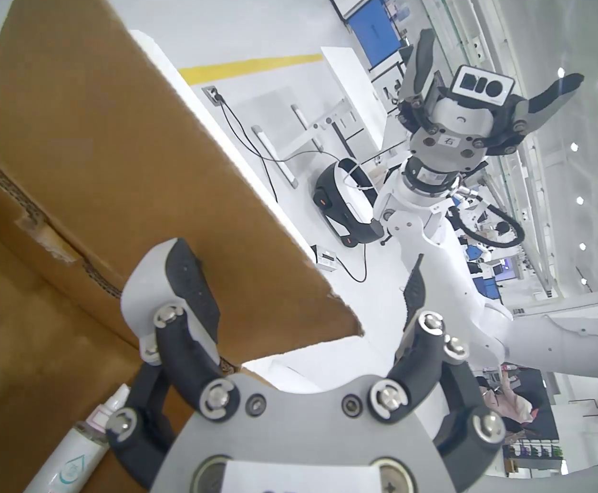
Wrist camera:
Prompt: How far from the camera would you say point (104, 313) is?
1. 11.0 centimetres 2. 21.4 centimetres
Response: 2

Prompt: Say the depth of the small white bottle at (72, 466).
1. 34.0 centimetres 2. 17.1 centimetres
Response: 2

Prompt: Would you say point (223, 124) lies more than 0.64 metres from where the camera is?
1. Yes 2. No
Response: 1

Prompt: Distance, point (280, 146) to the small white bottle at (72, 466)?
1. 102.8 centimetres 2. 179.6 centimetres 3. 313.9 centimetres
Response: 2

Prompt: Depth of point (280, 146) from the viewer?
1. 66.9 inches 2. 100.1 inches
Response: 1

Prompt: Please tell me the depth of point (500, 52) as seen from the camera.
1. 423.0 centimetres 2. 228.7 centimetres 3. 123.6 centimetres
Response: 1

